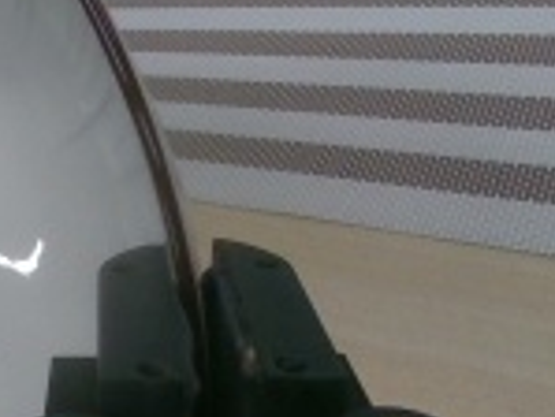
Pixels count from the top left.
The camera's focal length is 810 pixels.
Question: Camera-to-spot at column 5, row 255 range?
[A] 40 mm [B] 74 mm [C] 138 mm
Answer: [C] 138 mm

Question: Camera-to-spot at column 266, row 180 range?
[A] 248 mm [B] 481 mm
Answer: [A] 248 mm

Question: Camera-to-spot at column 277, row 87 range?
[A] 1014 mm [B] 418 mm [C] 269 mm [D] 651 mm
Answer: [C] 269 mm

